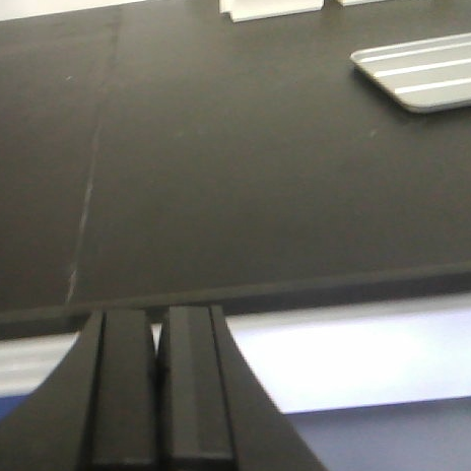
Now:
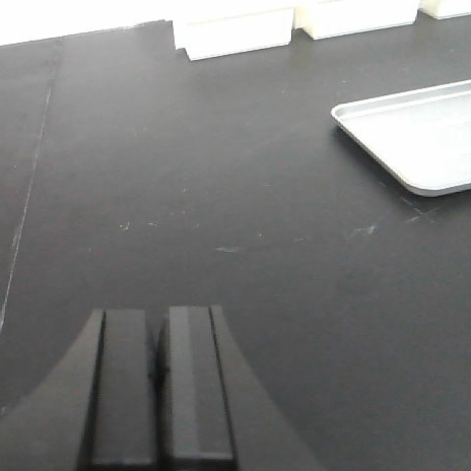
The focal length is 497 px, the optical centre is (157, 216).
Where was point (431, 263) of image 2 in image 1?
[414, 153]
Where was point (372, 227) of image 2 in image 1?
[373, 132]
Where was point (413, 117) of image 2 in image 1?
[419, 60]
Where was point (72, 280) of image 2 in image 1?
[140, 165]
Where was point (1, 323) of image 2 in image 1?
[90, 188]
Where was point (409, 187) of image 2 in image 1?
[406, 106]
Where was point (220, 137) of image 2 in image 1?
[257, 76]
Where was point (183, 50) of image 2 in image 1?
[227, 13]
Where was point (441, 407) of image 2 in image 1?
[403, 229]
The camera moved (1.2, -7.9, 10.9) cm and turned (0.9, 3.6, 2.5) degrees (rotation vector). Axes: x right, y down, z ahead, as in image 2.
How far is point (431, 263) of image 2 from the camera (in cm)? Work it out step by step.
In image 1: (414, 153)
Lens distortion: small
With the camera's turn undone = (414, 153) rotated by (-0.9, -3.6, -2.5) degrees = (372, 153)
Parallax in y = 153 − 263 = -110 px
Pixels from centre = 153 − 216 = -63 px
Depth = (focal length × move down − pixels from centre × move ahead) / parallax = (497 × (-7.9) − (-63) × 10.9) / (-110) = (-3926.3 − (-686.7)) / (-110) = -3239.6 / (-110) = 29.5 cm
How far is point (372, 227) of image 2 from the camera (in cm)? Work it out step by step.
In image 1: (373, 132)
Lens distortion: small
With the camera's turn undone = (373, 132) rotated by (-0.9, -3.6, -2.5) degrees = (333, 134)
Parallax in y = 134 − 227 = -93 px
Pixels from centre = 134 − 216 = -82 px
Depth = (focal length × move down − pixels from centre × move ahead) / parallax = (497 × (-7.9) − (-82) × 10.9) / (-93) = (-3926.3 − (-893.8)) / (-93) = -3032.5 / (-93) = 32.6 cm
